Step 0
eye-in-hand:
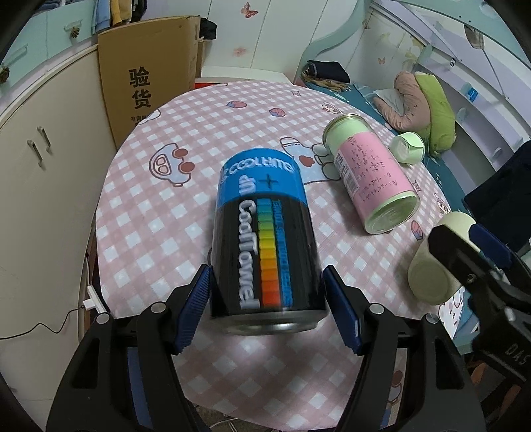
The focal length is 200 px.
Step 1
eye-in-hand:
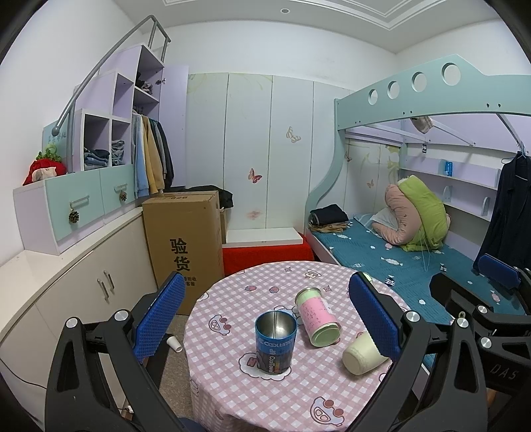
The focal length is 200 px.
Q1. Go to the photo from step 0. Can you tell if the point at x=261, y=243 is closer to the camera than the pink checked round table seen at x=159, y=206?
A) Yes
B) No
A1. A)

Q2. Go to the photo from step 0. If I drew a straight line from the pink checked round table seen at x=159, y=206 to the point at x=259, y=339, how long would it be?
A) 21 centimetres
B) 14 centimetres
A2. B)

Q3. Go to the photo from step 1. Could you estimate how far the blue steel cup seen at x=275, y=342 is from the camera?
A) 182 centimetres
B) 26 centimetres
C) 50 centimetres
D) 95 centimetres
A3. B)

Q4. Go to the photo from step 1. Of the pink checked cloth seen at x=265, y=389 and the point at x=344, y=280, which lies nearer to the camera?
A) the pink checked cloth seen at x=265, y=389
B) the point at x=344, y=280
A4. A)

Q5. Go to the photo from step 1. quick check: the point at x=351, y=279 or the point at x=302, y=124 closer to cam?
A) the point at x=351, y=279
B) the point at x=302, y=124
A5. A)

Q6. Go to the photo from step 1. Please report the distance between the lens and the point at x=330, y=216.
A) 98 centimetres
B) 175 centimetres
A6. B)

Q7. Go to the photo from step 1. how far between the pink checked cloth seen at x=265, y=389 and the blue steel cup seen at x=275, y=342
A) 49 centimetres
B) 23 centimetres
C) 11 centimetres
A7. C)

